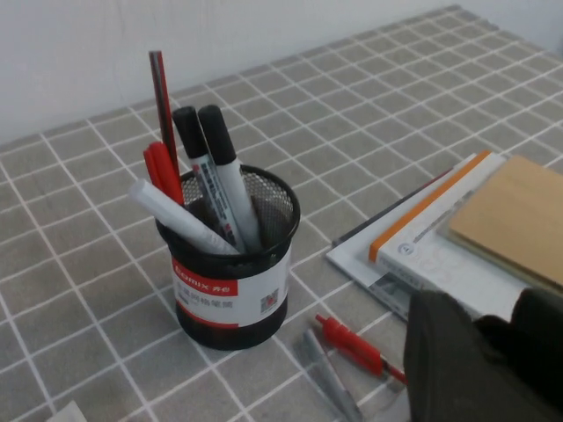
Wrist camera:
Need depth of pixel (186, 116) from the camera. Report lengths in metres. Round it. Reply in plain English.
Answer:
From the lens, pixel (186, 116) is about 0.33 metres away.
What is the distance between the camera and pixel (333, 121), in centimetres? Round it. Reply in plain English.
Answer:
The depth of pixel (333, 121) is 59 centimetres.
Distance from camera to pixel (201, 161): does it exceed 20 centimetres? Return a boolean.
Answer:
True
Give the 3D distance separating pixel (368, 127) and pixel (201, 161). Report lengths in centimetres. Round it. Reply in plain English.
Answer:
The distance of pixel (368, 127) from pixel (201, 161) is about 29 centimetres.
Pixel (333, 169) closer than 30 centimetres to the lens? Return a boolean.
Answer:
False
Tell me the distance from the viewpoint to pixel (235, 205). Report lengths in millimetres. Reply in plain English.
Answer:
Seen from the camera, pixel (235, 205) lies at a depth of 362 millimetres.
